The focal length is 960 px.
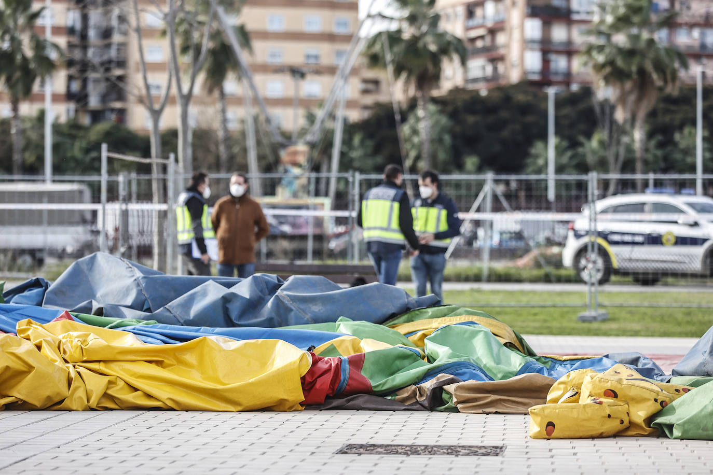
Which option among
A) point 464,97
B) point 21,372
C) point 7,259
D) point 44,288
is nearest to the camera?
point 21,372

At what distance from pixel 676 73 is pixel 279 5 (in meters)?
42.6

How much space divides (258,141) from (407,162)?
9.75 m

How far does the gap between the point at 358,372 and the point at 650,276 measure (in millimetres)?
9704

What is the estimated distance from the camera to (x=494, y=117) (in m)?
65.8

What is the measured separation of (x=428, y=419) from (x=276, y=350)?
1161mm

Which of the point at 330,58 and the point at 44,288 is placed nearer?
the point at 44,288

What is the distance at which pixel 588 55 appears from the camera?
40312mm

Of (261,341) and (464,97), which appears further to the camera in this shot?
(464,97)

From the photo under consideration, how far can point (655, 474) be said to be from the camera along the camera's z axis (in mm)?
4500

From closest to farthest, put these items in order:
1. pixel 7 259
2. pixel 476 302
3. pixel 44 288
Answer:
pixel 44 288, pixel 476 302, pixel 7 259

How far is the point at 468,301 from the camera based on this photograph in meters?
15.6

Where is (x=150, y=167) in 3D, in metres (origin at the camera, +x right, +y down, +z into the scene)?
(-11.62, -3.96, 54.03)

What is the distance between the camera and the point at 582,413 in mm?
5391

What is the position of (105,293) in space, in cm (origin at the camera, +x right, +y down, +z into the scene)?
(-217, 49, 830)

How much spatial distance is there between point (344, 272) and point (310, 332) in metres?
5.02

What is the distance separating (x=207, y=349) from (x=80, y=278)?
2452 millimetres

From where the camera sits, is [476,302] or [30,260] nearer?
[476,302]

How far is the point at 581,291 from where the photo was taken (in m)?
17.7

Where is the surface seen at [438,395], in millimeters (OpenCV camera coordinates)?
(550, 1064, 6461)

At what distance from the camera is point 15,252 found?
791 inches

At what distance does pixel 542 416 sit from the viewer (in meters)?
5.42

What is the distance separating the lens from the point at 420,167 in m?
57.9
